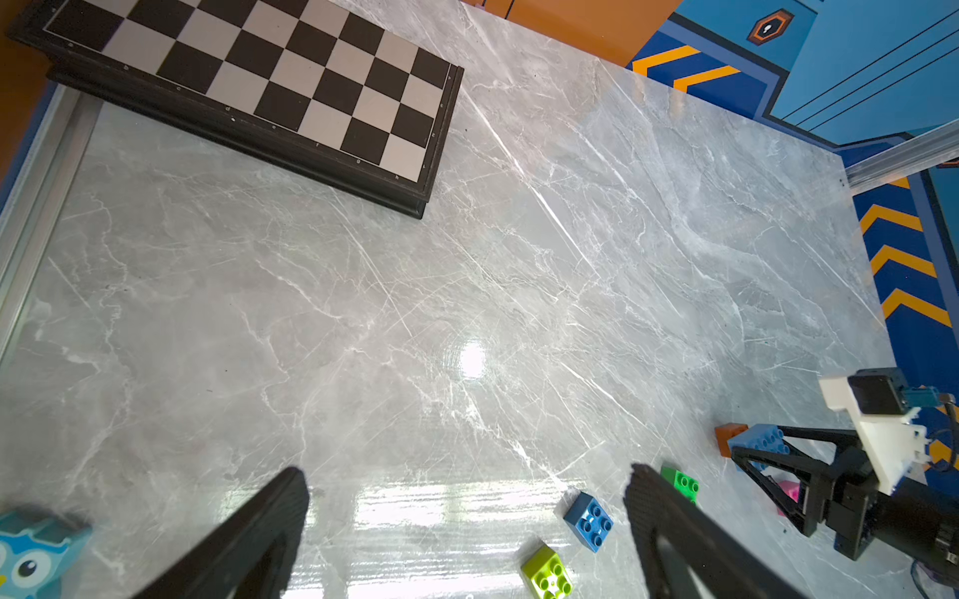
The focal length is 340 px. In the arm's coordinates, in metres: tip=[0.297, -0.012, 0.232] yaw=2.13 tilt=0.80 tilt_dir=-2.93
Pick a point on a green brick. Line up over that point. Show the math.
Green brick: pixel (544, 570)
Spot straight below the gripper: (388, 423)
Gap right in the picture: about 0.139 m
Gap up in the picture: about -0.117 m
Picture right, in the arm's axes = (cos(yaw), sin(yaw)) = (cos(2.13), sin(2.13)) = (-0.531, 0.848)
Picture up, in the arm's axes = (-sin(yaw), cos(yaw)) = (-0.848, -0.531)
Move = gap right * picture right + gap up * picture up = 0.139 * (-0.531, 0.848) + (-0.117) * (-0.848, -0.531) = (0.025, 0.180) m
New position = tip + move = (0.297, -0.012) + (0.025, 0.180) = (0.322, 0.168) m
Length of the move = sqrt(0.025^2 + 0.180^2) = 0.182 m
Lined up before the move (within 0.02 m)? 0.182 >= 0.02, so no
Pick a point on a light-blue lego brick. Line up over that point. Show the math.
Light-blue lego brick: pixel (587, 518)
Spot straight below the gripper: (388, 423)
Gap right in the picture: about 0.187 m
Gap up in the picture: about -0.084 m
Picture right, in the arm's axes = (cos(yaw), sin(yaw)) = (cos(2.13), sin(2.13)) = (-0.531, 0.848)
Picture up, in the arm's axes = (-sin(yaw), cos(yaw)) = (-0.848, -0.531)
Move = gap right * picture right + gap up * picture up = 0.187 * (-0.531, 0.848) + (-0.084) * (-0.848, -0.531) = (-0.028, 0.203) m
New position = tip + move = (0.297, -0.012) + (-0.028, 0.203) = (0.269, 0.191) m
Length of the move = sqrt((-0.028)^2 + 0.203^2) = 0.205 m
Lined up before the move (within 0.02 m)? 0.205 >= 0.02, so no
